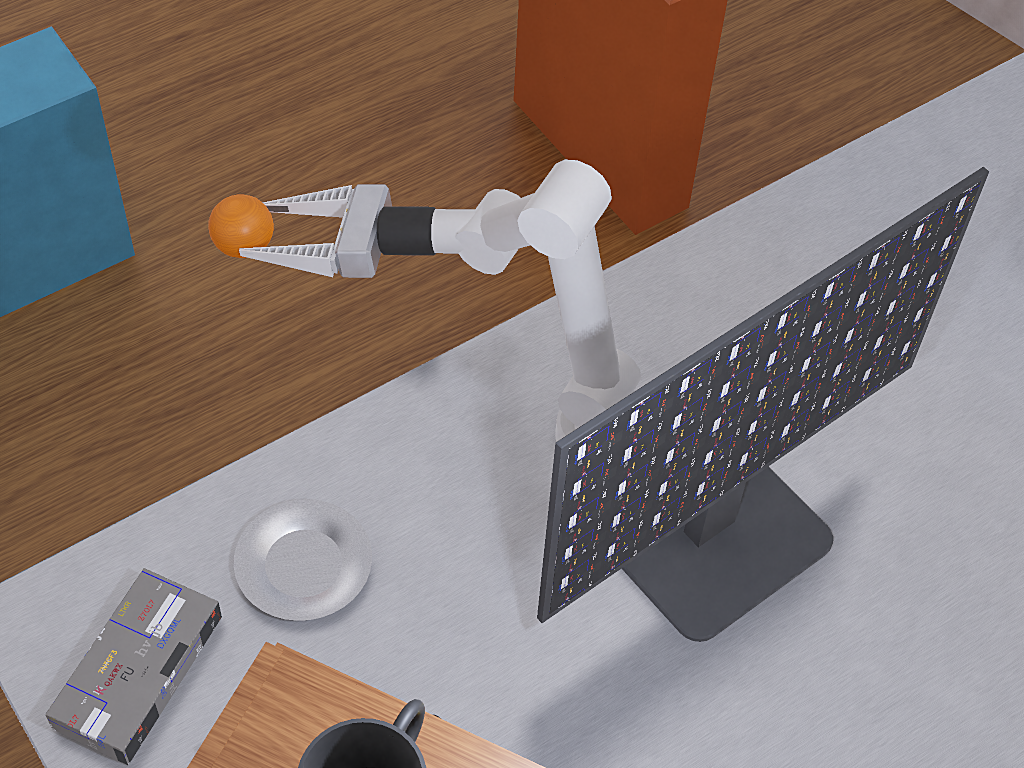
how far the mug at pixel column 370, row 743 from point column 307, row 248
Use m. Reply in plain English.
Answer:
The mug at pixel column 370, row 743 and point column 307, row 248 sit about 0.89 m from each other.
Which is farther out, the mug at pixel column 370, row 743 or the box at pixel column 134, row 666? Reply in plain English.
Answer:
Of the mug at pixel column 370, row 743 and the box at pixel column 134, row 666, the one sitting further away is the box.
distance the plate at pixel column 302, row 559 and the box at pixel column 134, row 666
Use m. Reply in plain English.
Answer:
The vector from the plate at pixel column 302, row 559 to the box at pixel column 134, row 666 has a length of 0.22 m.
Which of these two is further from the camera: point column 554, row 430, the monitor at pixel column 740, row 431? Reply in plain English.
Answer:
Comparing point column 554, row 430 with the monitor at pixel column 740, row 431, the object at greater depth is point column 554, row 430.
